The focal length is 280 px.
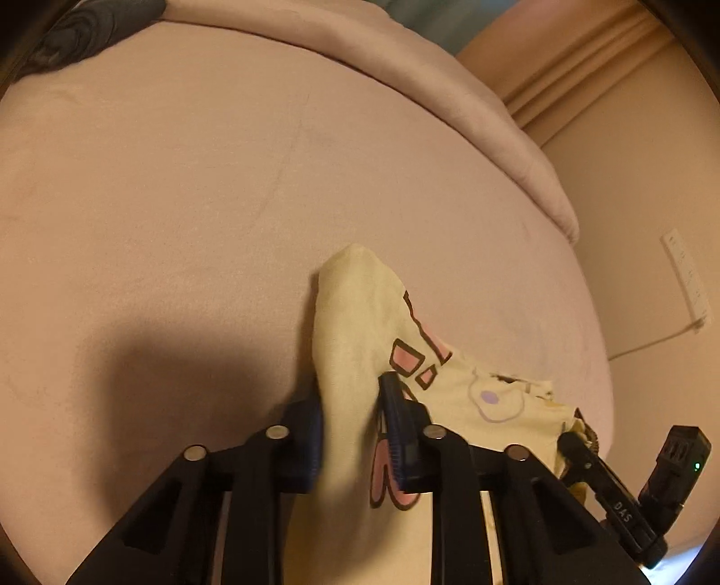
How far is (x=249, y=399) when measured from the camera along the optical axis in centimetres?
10.4

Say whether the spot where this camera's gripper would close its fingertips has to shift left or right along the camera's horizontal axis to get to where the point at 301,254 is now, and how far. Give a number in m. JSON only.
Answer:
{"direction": "left", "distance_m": 0.029}

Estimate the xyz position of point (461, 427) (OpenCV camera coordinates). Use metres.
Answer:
(0.061, 0.070, 0.146)

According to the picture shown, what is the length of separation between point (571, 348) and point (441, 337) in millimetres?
320

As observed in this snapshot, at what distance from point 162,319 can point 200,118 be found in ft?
0.520

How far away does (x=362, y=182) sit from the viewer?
0.672 ft

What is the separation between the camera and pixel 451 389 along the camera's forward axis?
6.12 inches

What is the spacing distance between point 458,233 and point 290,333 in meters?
0.200

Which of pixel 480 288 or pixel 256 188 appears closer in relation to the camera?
pixel 256 188

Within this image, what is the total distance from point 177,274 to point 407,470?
117 millimetres

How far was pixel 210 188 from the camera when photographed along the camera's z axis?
131 millimetres

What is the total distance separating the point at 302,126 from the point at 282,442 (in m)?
0.234

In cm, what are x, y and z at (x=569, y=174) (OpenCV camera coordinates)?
(106.6, -66.8, 97.6)

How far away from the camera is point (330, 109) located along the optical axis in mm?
240

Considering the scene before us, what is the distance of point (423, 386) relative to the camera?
143 mm

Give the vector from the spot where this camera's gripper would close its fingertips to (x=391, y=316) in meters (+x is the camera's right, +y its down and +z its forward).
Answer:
(0.018, -0.031, 0.010)

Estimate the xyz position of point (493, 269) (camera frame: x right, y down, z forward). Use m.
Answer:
(0.142, -0.040, 0.265)

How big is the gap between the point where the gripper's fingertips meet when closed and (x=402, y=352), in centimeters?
2.8

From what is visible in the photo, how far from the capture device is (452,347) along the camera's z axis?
0.570ft

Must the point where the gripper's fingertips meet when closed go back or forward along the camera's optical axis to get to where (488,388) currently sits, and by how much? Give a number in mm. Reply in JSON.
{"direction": "forward", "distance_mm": 39}

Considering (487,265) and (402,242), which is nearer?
(402,242)

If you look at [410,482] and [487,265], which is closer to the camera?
[410,482]

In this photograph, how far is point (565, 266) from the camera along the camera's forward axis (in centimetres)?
50.3

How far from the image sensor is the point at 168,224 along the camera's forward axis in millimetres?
111

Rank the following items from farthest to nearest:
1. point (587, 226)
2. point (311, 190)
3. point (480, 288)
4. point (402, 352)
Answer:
point (587, 226) > point (480, 288) > point (311, 190) > point (402, 352)

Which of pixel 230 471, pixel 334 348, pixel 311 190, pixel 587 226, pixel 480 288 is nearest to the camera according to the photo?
pixel 230 471

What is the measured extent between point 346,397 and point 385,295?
0.194ft
